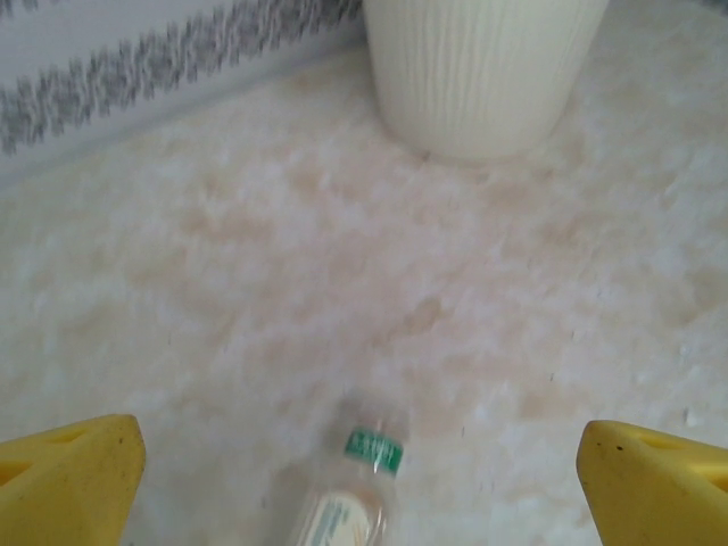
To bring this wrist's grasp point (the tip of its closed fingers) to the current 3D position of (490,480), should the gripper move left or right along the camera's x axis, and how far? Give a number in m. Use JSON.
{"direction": "right", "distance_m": 0.098}

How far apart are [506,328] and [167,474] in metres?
0.305

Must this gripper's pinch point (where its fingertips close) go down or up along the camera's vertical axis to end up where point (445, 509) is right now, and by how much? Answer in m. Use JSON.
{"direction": "down", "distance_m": 0.133}

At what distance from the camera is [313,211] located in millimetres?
487

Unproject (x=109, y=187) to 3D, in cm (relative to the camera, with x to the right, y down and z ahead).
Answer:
(-30.3, -11.0, 54.5)

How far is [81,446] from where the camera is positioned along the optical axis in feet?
0.249

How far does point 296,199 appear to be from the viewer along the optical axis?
1.637ft

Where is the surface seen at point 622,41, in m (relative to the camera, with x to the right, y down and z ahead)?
(0.355, -0.313, 0.589)

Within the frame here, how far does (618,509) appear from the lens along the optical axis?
0.081 meters

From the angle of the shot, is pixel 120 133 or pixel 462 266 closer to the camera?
pixel 462 266

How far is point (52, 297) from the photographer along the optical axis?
463 millimetres

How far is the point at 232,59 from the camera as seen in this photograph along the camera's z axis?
1.949 ft

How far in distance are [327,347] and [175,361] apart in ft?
0.459

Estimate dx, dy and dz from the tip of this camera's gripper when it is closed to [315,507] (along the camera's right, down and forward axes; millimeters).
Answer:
(-26, 111, 186)

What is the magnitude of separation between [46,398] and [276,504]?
0.787ft

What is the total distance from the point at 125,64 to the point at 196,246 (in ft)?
0.846

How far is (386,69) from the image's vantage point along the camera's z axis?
452 millimetres

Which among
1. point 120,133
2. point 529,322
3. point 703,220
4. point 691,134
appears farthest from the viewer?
point 120,133

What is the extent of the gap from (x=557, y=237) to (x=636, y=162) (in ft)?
0.458

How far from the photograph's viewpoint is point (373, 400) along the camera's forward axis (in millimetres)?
368

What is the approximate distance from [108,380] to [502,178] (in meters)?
0.439

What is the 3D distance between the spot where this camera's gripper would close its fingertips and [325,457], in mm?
276

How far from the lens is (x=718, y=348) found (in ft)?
1.174

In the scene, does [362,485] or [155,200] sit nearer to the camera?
[362,485]

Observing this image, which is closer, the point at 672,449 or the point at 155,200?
the point at 672,449

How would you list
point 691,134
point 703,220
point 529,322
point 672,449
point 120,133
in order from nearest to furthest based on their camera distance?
point 672,449
point 529,322
point 703,220
point 691,134
point 120,133

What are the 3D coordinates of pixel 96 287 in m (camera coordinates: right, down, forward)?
(-0.272, 0.011, 0.464)
